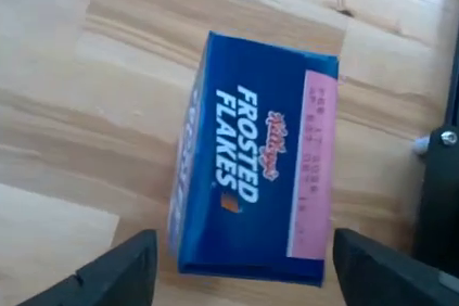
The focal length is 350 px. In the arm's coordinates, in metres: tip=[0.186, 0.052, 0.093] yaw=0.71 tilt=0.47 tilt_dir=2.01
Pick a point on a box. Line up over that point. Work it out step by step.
Box: pixel (260, 155)
Where the gripper would land: (252, 241)
Error right in the image ≈ 0.001 m
Error up in the image ≈ 0.026 m
Image right, in the arm's axes = (cos(yaw), sin(yaw)) = (cos(0.71), sin(0.71)) = (0.758, 0.652)
Image up, in the arm's axes = (-sin(yaw), cos(yaw)) = (-0.652, 0.758)
Move = error right × image right + error up × image up = 0.001 × (0.758, 0.652) + 0.026 × (-0.652, 0.758) = (-0.016, 0.020) m
New position = tip + move = (0.186, 0.052) + (-0.016, 0.020) = (0.170, 0.072) m
Length of the move = √((-0.016)² + 0.020²) = 0.026 m
Already lined up (within 0.02 m)? 0.026 ≥ 0.02, so no
